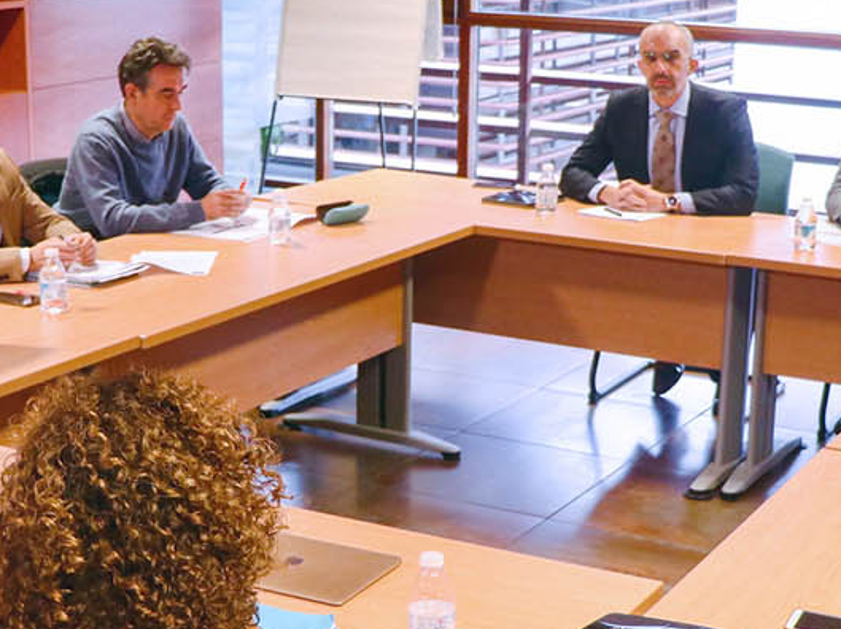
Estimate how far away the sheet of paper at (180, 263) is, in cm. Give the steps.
Opposite edges: (131, 258), (215, 261)
Real size ≈ 23.9 cm
Size in the image = √((215 - 131)² + (261 - 258)²) = 84 px
Focal length ≈ 1800 px
Depth = focal length × real size / size in the image = 1800 × 23.9 / 84 = 512.1 cm
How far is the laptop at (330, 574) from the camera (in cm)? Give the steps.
Opposite edges: (277, 539), (400, 565)
Real size ≈ 20.7 cm
Size in the image = √((400 - 277)² + (565 - 539)²) = 126 px
Depth = focal length × real size / size in the image = 1800 × 20.7 / 126 = 295.7 cm
